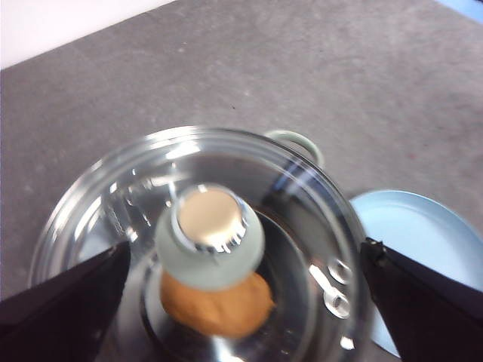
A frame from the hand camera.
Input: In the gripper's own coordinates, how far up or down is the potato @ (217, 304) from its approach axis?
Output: It's 11 centimeters down.
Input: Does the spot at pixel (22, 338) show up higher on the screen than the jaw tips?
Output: No.
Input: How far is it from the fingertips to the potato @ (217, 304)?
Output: Something like 15 centimeters.
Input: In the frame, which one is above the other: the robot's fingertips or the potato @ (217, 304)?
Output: The robot's fingertips appear above the potato @ (217, 304) in the frame.
